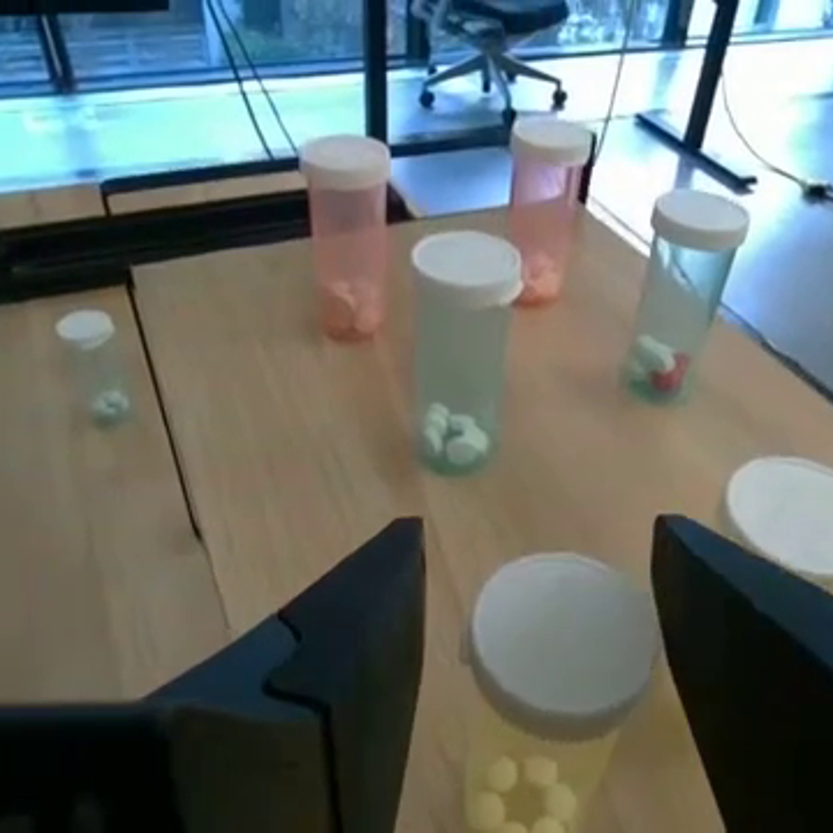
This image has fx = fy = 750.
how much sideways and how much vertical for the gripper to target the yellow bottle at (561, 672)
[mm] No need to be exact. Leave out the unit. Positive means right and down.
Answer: (0, 9)
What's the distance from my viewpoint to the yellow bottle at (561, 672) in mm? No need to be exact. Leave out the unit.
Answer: 97
